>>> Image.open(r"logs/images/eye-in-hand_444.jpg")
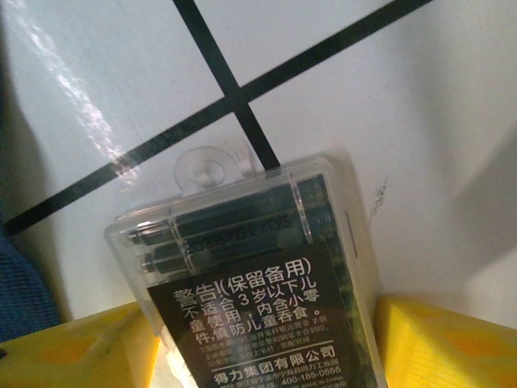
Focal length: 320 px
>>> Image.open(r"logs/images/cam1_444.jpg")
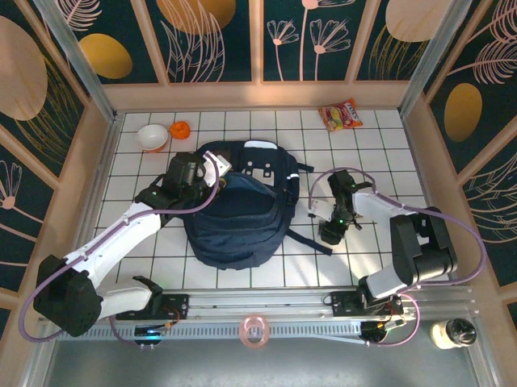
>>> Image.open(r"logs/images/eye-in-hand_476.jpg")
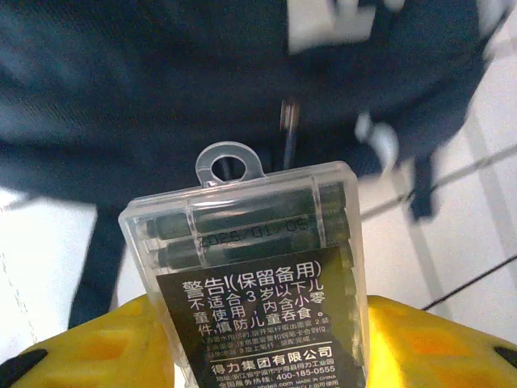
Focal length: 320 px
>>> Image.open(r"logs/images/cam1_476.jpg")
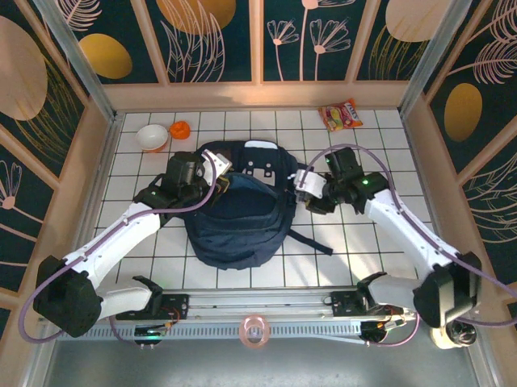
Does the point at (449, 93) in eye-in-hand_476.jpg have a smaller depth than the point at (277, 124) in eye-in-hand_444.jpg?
no
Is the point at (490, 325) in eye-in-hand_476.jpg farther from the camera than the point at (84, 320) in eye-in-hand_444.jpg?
yes
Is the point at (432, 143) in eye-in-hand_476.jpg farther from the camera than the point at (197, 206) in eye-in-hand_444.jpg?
yes
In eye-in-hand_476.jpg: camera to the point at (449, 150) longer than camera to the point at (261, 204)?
yes
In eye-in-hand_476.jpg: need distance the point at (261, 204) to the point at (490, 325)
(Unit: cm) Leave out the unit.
34.3
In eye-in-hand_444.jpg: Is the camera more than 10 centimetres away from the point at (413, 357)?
no
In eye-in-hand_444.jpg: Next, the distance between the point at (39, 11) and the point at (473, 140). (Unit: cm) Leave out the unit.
10.2
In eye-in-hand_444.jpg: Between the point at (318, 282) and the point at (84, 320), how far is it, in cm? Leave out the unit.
5.8
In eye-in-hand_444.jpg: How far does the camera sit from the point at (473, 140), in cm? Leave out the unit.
7.5
